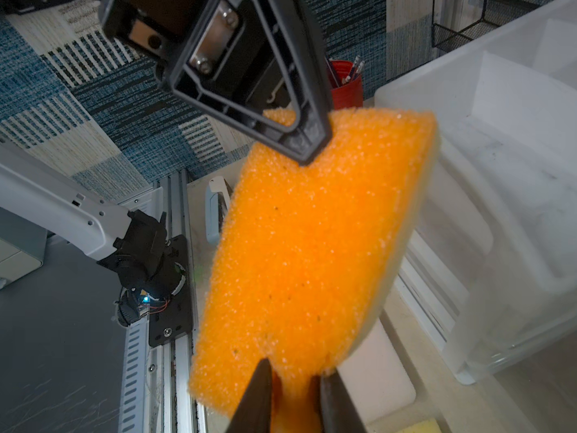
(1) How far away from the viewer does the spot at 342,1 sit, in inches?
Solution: Relative to the camera, the spot at 342,1 sits at a depth of 23.1 inches.
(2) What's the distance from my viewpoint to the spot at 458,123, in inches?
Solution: The distance between the lens and the spot at 458,123 is 10.1 inches.
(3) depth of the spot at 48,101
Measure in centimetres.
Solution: Seen from the camera, the spot at 48,101 lies at a depth of 55.3 centimetres.
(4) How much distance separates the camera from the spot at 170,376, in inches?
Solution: The estimated depth of the spot at 170,376 from the camera is 16.3 inches.
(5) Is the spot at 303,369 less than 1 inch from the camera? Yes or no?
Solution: no
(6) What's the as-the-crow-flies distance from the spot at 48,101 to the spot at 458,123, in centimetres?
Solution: Straight-line distance, the spot at 48,101 to the spot at 458,123: 70.8 centimetres.
